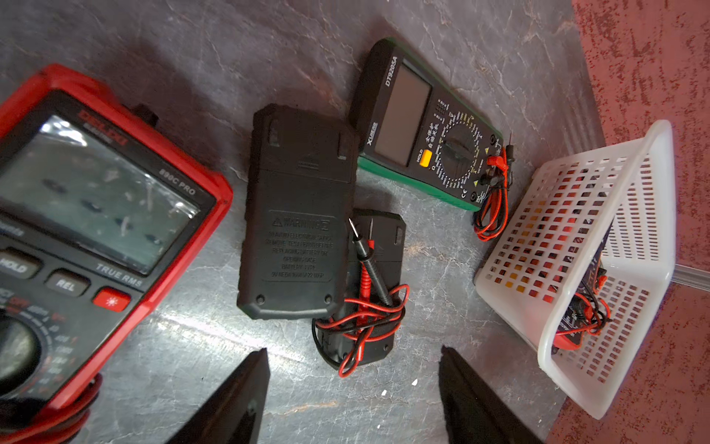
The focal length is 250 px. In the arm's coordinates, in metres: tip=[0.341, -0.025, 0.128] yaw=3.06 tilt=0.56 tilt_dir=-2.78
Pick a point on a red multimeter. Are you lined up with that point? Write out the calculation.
Red multimeter: at (112, 208)
Where the gripper would land: (301, 287)
Error right in the picture ≈ -0.076 m
Error up in the picture ≈ 0.052 m
Picture right, in the arm's axes = (cos(yaw), sin(yaw)) = (cos(3.06), sin(3.06)) = (-0.997, 0.082)
Picture up, in the arm's axes = (-sin(yaw), cos(yaw)) = (-0.082, -0.997)
Move = error right * picture right + error up * picture up = -0.076 * (-0.997, 0.082) + 0.052 * (-0.082, -0.997) = (0.072, -0.058) m
Target = tip + move = (0.341, -0.025) + (0.072, -0.058) = (0.413, -0.083) m
Length of the move = sqrt(0.072^2 + (-0.058)^2) = 0.092 m
Lined up (within 0.02 m)? 0.092 >= 0.02, so no
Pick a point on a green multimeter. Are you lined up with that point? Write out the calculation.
Green multimeter: at (427, 142)
Where the gripper would land: (301, 287)
Error right in the picture ≈ 0.121 m
Error up in the picture ≈ 0.080 m
Picture right, in the arm's axes = (cos(yaw), sin(yaw)) = (cos(3.06), sin(3.06)) = (-0.997, 0.082)
Picture up, in the arm's axes = (-sin(yaw), cos(yaw)) = (-0.082, -0.997)
Move = error right * picture right + error up * picture up = 0.121 * (-0.997, 0.082) + 0.080 * (-0.082, -0.997) = (-0.127, -0.070) m
Target = tip + move = (0.341, -0.025) + (-0.127, -0.070) = (0.214, -0.095) m
Length of the move = sqrt((-0.127)^2 + (-0.070)^2) = 0.145 m
Lined up (within 0.02 m)? 0.145 >= 0.02, so no
